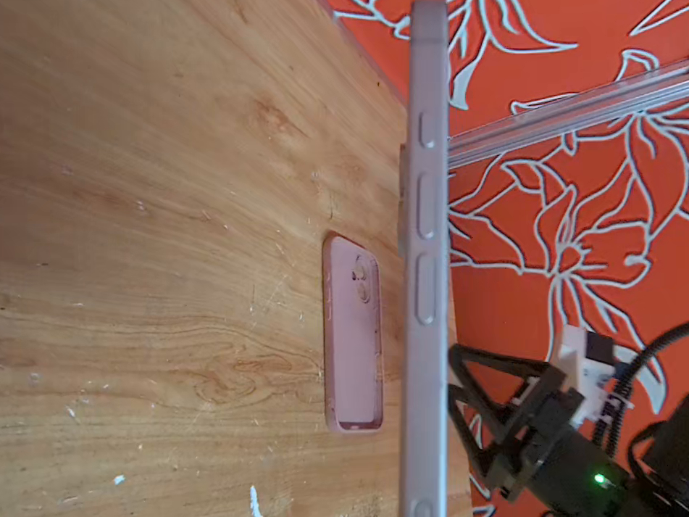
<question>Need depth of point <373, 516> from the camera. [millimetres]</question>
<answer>It's about 392 millimetres away.</answer>
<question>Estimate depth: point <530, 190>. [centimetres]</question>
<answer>Around 71.4 centimetres.</answer>
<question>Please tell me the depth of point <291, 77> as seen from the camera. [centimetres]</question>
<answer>Point <291, 77> sits about 42.3 centimetres away.</answer>
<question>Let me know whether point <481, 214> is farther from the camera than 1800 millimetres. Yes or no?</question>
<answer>No.</answer>
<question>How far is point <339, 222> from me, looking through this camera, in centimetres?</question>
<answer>It's roughly 44.2 centimetres from the lens.</answer>
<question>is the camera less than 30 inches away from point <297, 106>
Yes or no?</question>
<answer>Yes.</answer>
